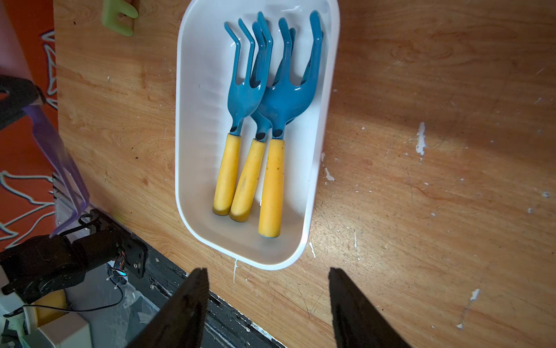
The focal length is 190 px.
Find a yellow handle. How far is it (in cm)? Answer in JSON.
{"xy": [273, 189], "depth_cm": 21.1}
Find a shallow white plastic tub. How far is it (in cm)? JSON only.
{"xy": [205, 44], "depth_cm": 22.2}
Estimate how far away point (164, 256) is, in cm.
37.5
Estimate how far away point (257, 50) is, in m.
0.22
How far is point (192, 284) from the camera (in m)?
0.08
